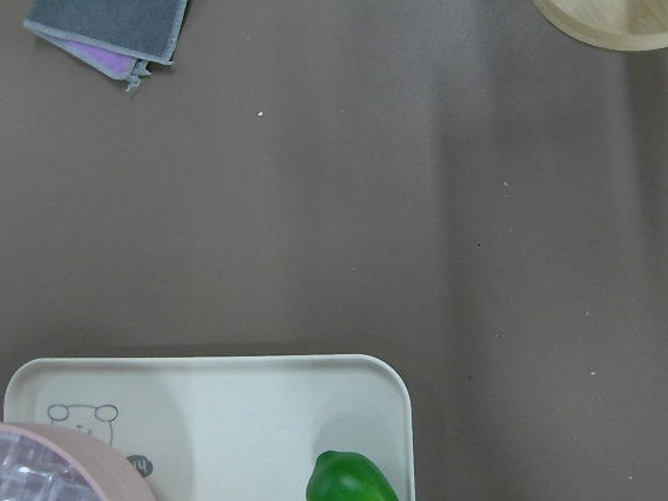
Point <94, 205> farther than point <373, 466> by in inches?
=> 3.5 in.
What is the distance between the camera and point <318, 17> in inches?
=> 16.0 in.
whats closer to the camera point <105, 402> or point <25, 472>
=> Point <25, 472>.
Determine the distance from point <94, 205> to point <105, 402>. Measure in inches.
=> 6.0 in.
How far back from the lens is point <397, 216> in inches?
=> 15.0 in.
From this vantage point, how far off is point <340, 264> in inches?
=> 15.3 in.
